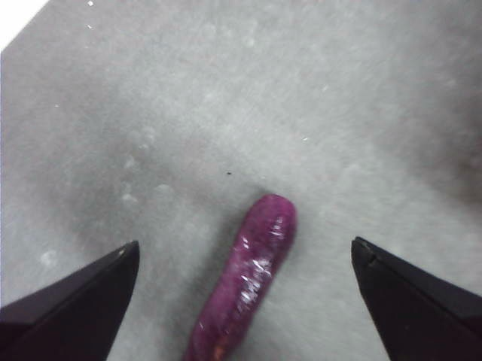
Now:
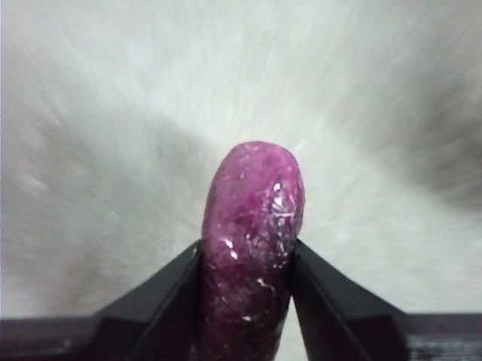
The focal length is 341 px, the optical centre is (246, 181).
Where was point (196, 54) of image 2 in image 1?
[258, 88]
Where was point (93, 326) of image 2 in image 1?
on the gripper
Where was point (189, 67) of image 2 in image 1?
[253, 99]
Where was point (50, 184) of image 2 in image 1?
[141, 200]
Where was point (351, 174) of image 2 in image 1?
[403, 190]
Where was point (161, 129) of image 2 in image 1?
[229, 153]
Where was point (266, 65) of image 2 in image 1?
[321, 93]
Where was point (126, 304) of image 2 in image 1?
on the gripper
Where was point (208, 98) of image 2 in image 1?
[269, 124]
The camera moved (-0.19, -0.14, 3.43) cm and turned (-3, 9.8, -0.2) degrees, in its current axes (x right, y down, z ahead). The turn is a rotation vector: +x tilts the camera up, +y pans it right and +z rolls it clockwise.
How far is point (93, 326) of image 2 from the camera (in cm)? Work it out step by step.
In image 1: it moves with the camera, so can't triangulate
Depth ≈ 5.5 cm
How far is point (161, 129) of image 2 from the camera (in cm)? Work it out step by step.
In image 1: (229, 153)
Lens distortion: small
With the camera's turn undone = (229, 153) rotated by (3, -9.8, 0.2) degrees = (169, 134)
Disparity in x = 169 - 161 = 8 px, too small to triangulate
Depth ≈ 25.6 cm
